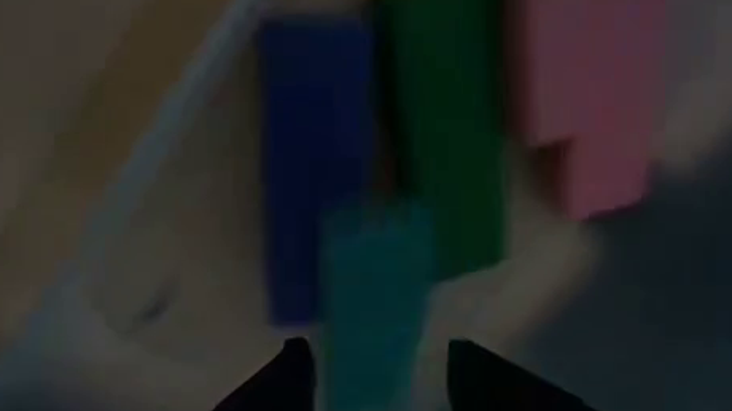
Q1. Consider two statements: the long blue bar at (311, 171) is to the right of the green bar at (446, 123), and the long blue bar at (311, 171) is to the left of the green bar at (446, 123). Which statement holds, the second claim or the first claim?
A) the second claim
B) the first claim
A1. A) the second claim

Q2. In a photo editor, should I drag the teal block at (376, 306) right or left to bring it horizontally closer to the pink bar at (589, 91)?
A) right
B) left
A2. A) right

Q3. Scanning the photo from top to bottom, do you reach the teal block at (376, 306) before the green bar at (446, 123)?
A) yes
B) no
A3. B) no

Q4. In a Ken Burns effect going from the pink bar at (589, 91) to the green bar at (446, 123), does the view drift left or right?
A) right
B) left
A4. B) left

